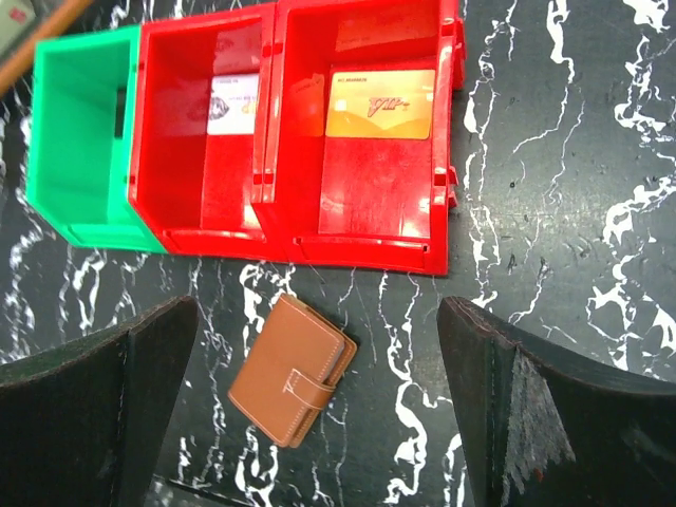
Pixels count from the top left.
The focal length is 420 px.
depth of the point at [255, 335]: 37.1 centimetres
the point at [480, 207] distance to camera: 30.7 centimetres
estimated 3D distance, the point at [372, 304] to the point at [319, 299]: 4.6 centimetres
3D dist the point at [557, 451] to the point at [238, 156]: 35.4 centimetres
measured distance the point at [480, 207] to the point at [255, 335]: 21.8 centimetres
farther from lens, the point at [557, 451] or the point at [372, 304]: the point at [372, 304]
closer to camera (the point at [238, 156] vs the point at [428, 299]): the point at [428, 299]
